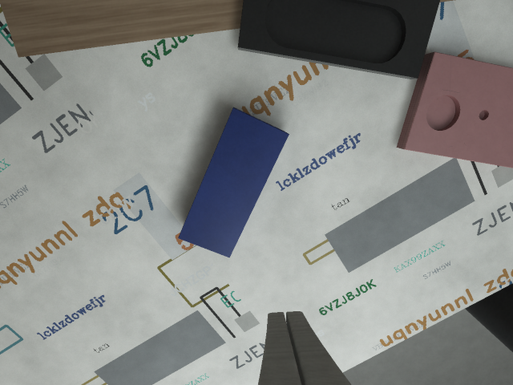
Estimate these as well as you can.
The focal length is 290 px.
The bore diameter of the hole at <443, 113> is 32 mm.
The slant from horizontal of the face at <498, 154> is 0 deg.
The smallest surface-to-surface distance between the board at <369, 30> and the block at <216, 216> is 49 mm.
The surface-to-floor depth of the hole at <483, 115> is 5 mm.
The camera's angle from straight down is 17 deg.
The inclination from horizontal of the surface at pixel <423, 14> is 0 deg.
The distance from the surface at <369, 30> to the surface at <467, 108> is 116 mm.
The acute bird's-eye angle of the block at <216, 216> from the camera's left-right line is 65 deg.
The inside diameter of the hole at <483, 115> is 9 mm.
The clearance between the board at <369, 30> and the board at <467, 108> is 6 mm.
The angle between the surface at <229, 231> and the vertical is 90 deg.
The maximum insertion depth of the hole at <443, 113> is 6 mm.
